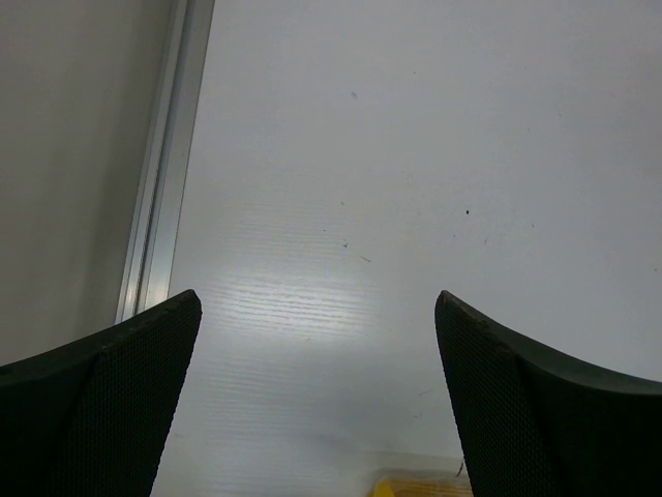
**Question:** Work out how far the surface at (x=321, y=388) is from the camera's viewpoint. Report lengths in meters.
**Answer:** 0.346

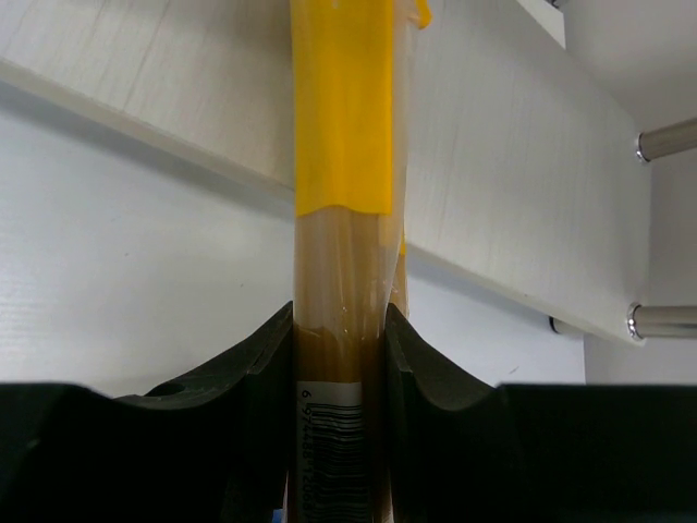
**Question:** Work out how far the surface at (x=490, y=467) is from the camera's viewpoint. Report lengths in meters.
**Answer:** 0.043

